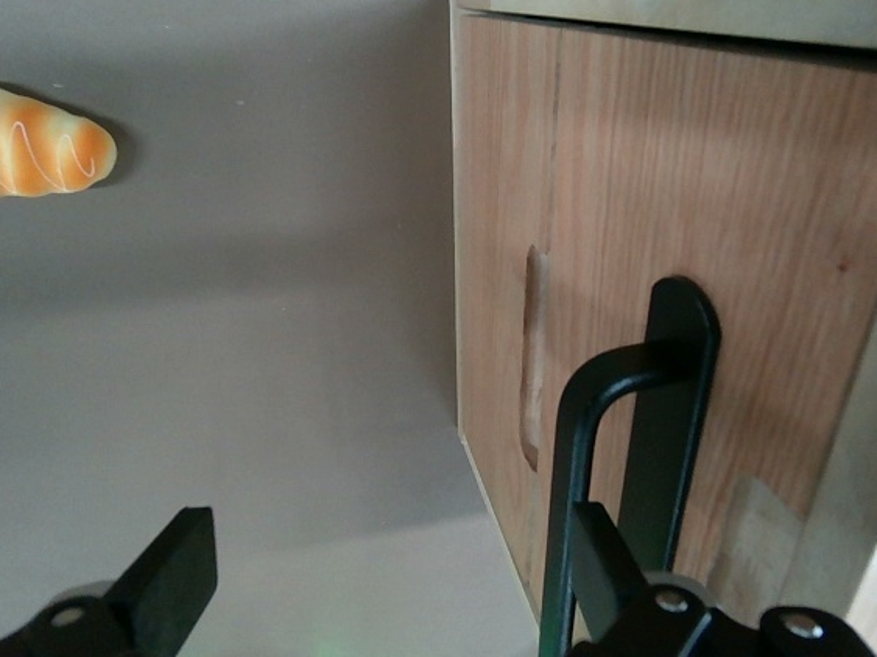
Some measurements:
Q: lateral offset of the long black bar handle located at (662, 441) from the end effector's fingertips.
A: I need to move sideways to line up with the long black bar handle located at (662, 441), and the move is 79 mm right.
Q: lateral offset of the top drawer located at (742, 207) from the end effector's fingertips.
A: I need to move sideways to line up with the top drawer located at (742, 207), and the move is 82 mm right.
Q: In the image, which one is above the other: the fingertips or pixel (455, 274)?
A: In the image, pixel (455, 274) is above the fingertips.
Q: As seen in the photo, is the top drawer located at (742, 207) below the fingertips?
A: No.
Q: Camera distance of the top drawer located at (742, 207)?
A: The scene depth at the top drawer located at (742, 207) is 138 mm.
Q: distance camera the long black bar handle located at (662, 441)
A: Relative to the camera, the long black bar handle located at (662, 441) sits at a depth of 177 mm.
